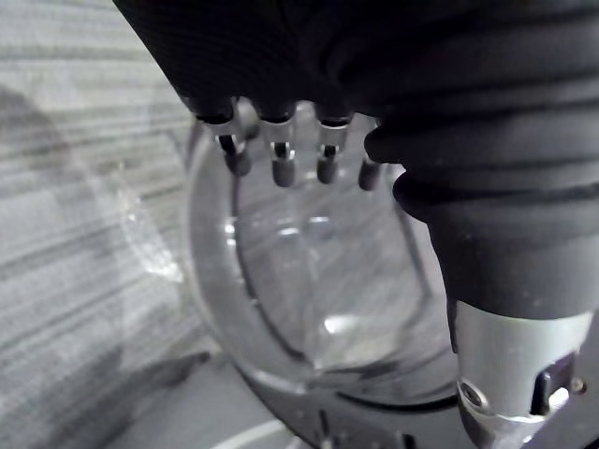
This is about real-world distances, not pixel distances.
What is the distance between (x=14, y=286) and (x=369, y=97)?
55.3cm

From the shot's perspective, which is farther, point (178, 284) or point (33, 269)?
point (178, 284)

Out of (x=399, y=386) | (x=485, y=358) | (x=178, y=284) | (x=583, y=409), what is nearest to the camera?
(x=485, y=358)

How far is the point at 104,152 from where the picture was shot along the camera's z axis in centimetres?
51.5

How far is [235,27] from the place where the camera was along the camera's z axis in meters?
0.068

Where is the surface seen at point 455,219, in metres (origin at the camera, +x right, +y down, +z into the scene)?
(0.030, -0.003, 0.057)

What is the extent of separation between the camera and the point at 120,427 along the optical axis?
0.458 meters

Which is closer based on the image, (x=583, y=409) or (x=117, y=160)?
(x=583, y=409)

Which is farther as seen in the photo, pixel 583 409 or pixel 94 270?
pixel 94 270

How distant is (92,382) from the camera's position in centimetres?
44.3

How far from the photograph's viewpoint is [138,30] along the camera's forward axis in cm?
7.4

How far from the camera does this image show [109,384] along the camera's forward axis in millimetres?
459

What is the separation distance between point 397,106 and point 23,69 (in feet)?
2.178

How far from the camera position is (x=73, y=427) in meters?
0.416

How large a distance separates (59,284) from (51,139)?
0.237m

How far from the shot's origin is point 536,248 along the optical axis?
0.052m

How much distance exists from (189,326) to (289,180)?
493 millimetres

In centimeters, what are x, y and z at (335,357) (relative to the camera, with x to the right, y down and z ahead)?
(2.6, 11.1, 25.3)

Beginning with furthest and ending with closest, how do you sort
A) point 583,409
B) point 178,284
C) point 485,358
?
point 178,284 > point 583,409 > point 485,358

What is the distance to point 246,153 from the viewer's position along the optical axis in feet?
0.545

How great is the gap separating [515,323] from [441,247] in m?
0.025

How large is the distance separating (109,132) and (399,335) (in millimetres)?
598

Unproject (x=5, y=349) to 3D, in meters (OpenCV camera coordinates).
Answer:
(-0.410, 0.157, 0.379)
